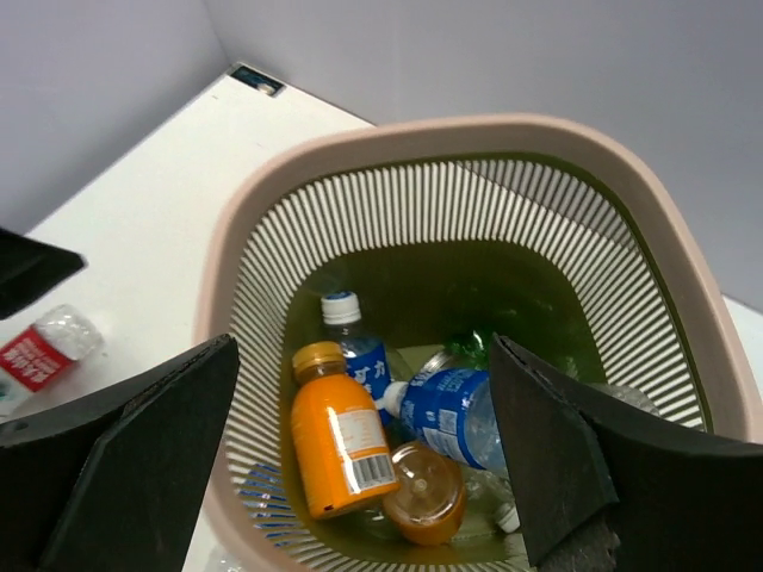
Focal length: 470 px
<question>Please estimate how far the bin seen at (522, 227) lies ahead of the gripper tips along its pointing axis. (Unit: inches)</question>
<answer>about 6.8 inches</answer>
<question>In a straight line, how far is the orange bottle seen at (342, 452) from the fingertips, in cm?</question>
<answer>about 17.6 centimetres</answer>
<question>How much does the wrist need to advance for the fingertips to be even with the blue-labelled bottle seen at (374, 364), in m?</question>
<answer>about 0.117 metres</answer>
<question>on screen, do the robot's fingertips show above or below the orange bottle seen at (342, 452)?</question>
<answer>above</answer>
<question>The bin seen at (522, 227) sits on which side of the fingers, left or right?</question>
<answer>right</answer>
